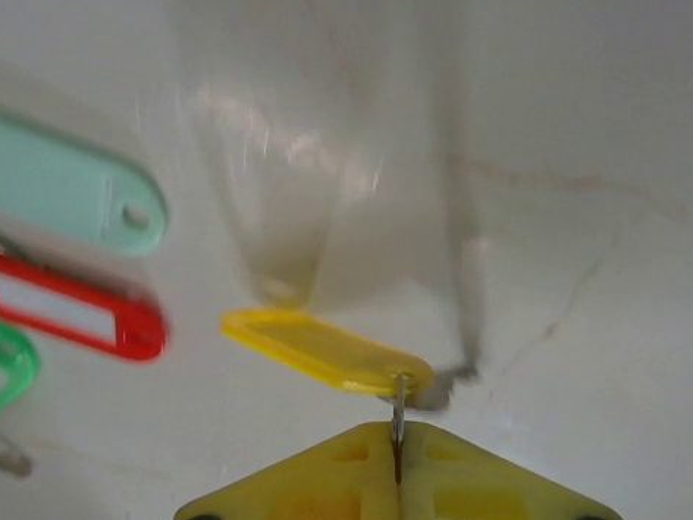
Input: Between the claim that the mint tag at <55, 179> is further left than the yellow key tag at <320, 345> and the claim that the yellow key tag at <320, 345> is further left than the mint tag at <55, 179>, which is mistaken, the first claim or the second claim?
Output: The second claim.
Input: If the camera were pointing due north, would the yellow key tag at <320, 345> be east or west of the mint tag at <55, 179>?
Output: East.
